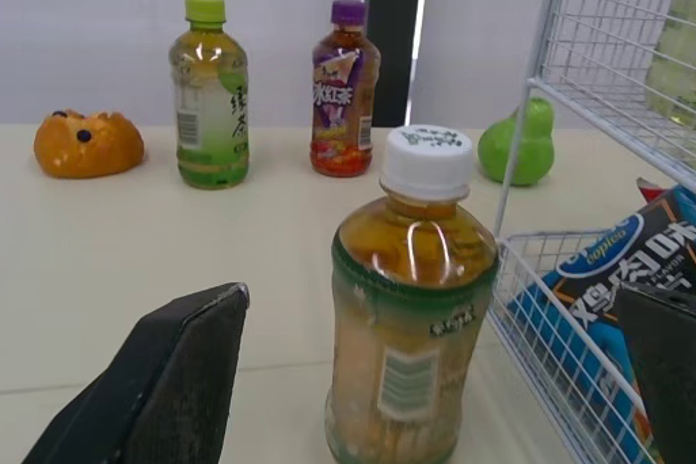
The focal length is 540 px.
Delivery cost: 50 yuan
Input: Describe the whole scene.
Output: A white-capped bottle of amber drink stands on a pale surface between two dark gripper fingers. Behind it are two more bottles, an orange animal-shaped item and a green pear-shaped item. On the right, a white wire rack holds a blue and black snack bag.
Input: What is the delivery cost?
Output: 50 yuan
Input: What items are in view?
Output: There are bottled drinks, an orange animal-shaped item, a green pear-shaped item, a white wire rack with a snack bag, and dark gripper fingers.
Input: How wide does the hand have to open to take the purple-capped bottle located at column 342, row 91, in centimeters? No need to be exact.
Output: 6
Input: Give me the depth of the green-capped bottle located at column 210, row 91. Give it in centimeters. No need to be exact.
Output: 43
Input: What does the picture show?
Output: A gripper's view of a bottled drink on a pale table, with other bottles, a wire rack and a few small items around it.
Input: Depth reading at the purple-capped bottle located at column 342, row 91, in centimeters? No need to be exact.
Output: 48
